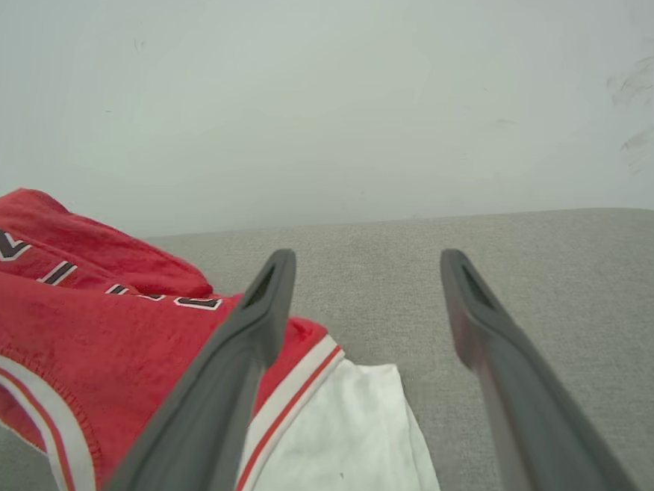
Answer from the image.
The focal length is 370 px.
Give the depth of pixel 154,184 relative to the camera. Round it. Answer in a sentence.
Answer:
It's 0.71m away.
Is pixel 266,343 further back in the scene than pixel 560,251? True or false?
Answer:
False.
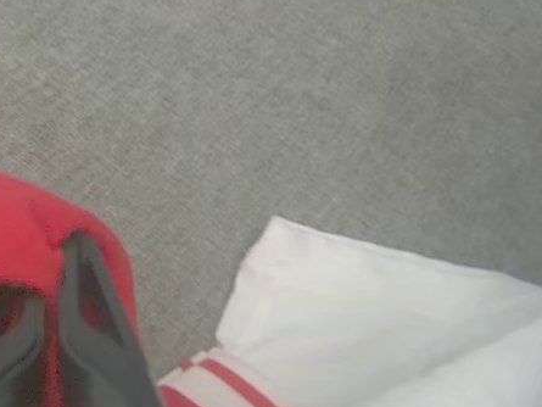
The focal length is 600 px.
Give the depth of pixel 487,228 relative to the camera. Round it. Answer in a sentence.
Answer:
It's 0.22m away.
Is pixel 538,347 further back in the scene than pixel 418,254? True or false?
Answer:
False.
